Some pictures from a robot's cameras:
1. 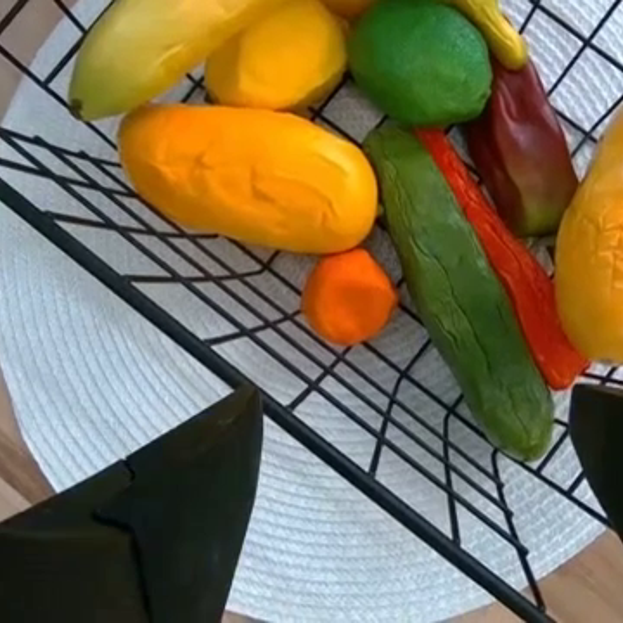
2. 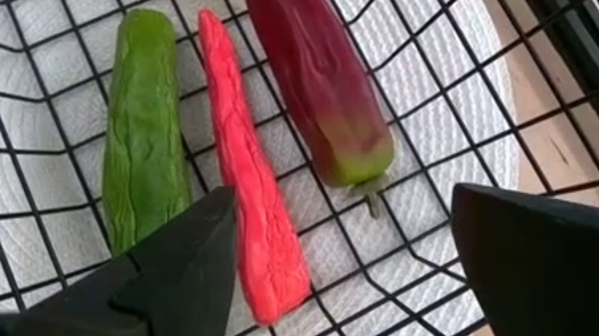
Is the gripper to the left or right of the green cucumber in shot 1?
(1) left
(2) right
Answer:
(1)
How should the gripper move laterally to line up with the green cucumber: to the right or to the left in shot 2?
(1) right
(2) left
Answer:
(2)
